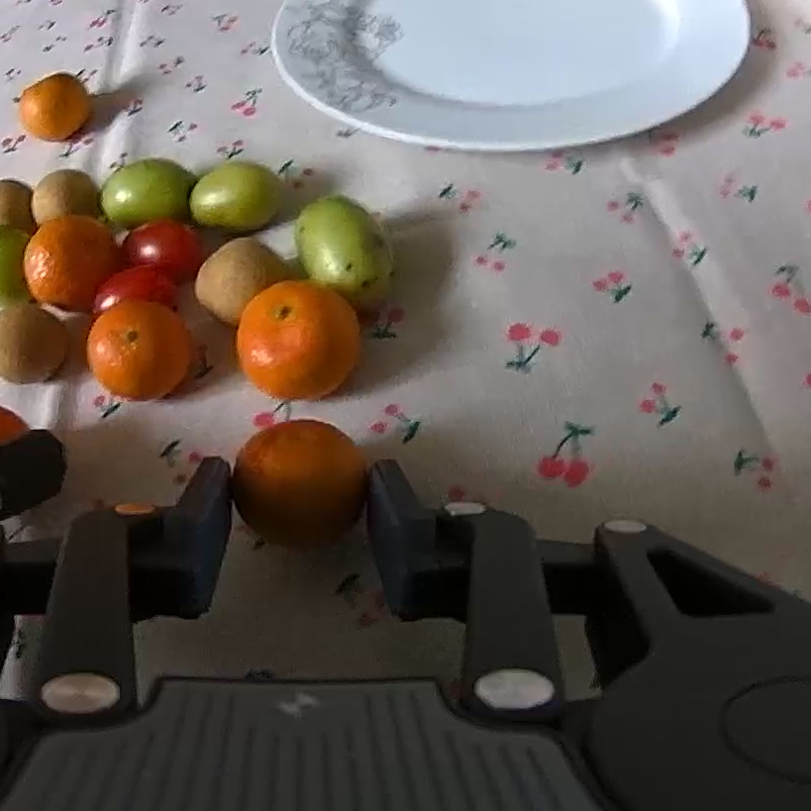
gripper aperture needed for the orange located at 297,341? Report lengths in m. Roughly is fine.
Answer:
0.03 m.
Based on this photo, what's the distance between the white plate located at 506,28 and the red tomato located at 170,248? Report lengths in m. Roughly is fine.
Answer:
0.17 m.
